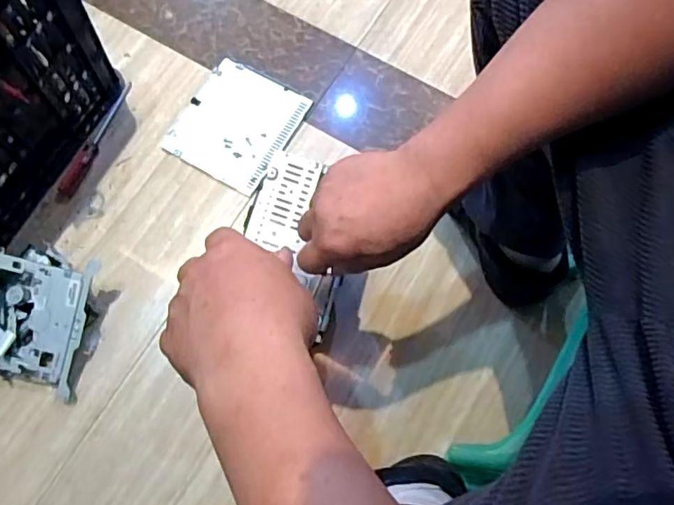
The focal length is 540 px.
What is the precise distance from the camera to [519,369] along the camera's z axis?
71.5cm

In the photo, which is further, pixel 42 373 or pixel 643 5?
pixel 42 373

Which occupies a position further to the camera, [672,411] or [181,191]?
[181,191]

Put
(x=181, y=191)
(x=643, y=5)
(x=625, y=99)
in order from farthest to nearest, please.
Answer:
(x=181, y=191), (x=625, y=99), (x=643, y=5)

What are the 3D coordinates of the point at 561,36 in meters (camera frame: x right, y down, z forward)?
(0.135, -0.131, 0.345)

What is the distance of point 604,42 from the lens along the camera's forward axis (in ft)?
1.100

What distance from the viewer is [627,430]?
347 millimetres

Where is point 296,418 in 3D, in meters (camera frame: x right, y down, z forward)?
(-0.017, 0.070, 0.227)

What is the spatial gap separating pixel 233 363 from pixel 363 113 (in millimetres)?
631

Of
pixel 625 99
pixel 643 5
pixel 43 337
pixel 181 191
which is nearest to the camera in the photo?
pixel 643 5

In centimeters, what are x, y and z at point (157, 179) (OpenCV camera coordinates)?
(-25.8, -10.5, 75.4)

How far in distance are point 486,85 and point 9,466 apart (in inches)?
27.16

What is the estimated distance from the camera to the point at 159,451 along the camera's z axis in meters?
0.662

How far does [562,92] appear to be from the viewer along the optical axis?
1.150 ft

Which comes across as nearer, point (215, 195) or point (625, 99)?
point (625, 99)

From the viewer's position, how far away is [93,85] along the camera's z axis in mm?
746

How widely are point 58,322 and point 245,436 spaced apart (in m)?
0.522

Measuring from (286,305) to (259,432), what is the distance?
0.213 feet

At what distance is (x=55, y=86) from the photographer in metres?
0.665

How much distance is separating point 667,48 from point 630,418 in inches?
8.69

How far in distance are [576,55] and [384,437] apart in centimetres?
48.8

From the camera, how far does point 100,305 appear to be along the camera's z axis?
27.56 inches

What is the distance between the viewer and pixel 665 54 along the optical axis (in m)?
0.340
